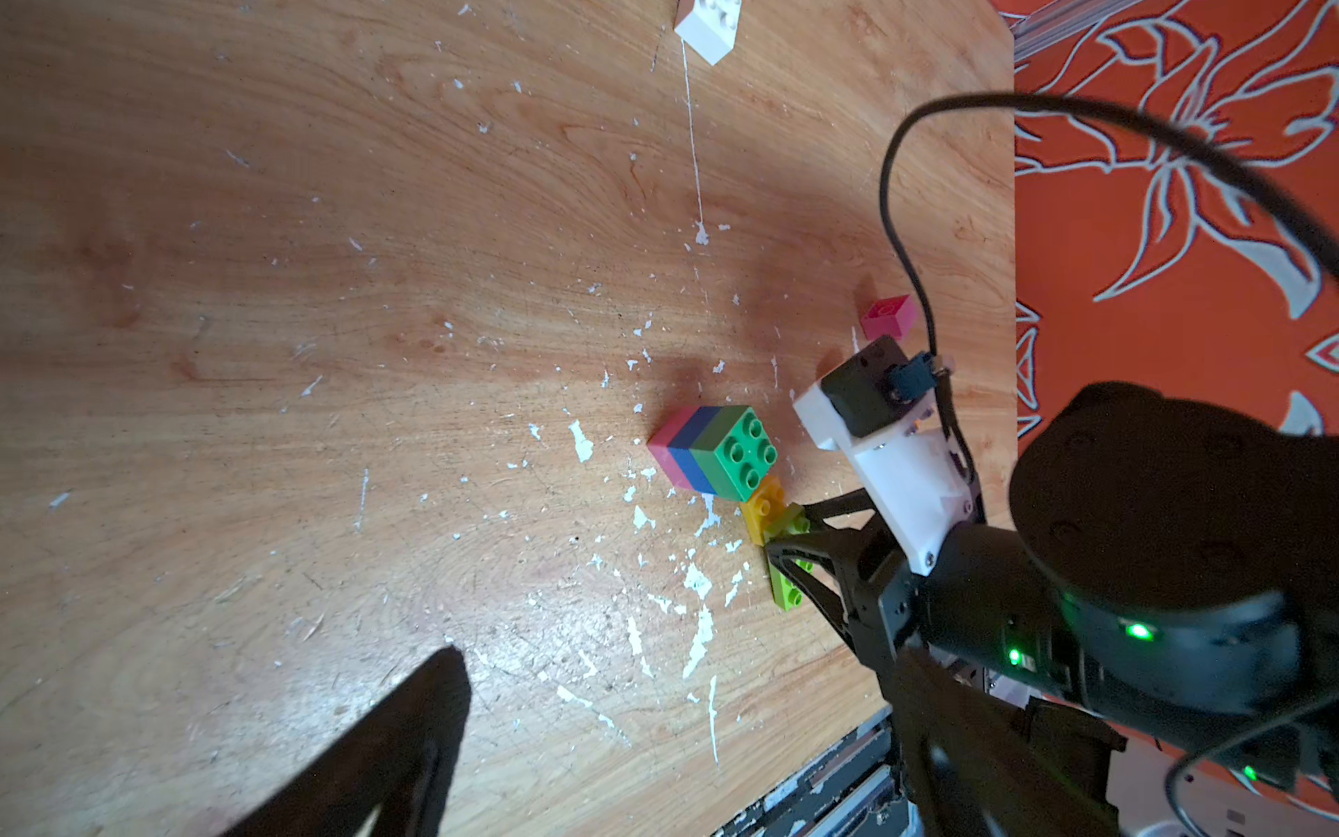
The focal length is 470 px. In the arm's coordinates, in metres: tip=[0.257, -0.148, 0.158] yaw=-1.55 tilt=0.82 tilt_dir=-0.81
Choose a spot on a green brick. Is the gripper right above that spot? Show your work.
Green brick: pixel (732, 448)
Going straight down, the gripper lands at: (477, 541)
Gap right in the picture: about 0.095 m
Gap up in the picture: about 0.038 m
Picture right, in the arm's axes = (cos(yaw), sin(yaw)) = (cos(-1.55), sin(-1.55)) = (0.021, -1.000)
Picture up, in the arm's axes = (-sin(yaw), cos(yaw)) = (1.000, 0.021)
Move = gap right * picture right + gap up * picture up = 0.095 * (0.021, -1.000) + 0.038 * (1.000, 0.021) = (0.040, -0.094) m
Target = tip + move = (0.257, -0.148) + (0.040, -0.094) = (0.297, -0.242) m
Length of the move = sqrt(0.040^2 + (-0.094)^2) = 0.102 m
Lined up (within 0.02 m)? 0.102 >= 0.02, so no
